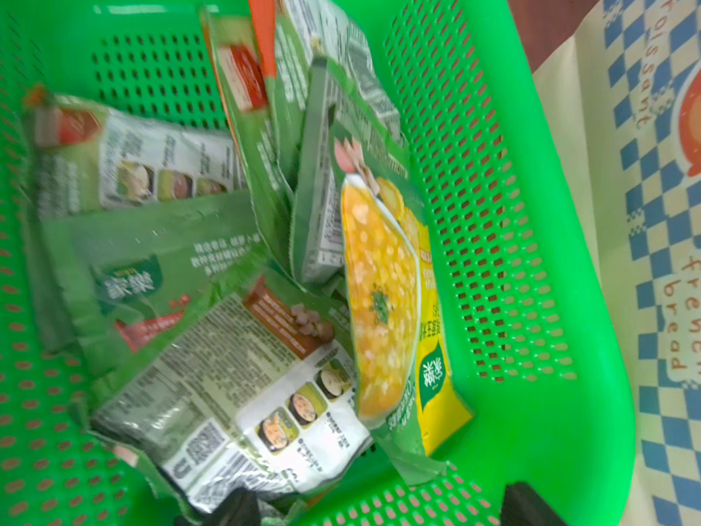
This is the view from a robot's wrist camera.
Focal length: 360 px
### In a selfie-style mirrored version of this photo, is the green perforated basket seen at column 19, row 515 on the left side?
No.

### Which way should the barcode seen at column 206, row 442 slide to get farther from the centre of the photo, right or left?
Left.

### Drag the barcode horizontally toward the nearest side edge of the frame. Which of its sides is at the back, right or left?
Right.

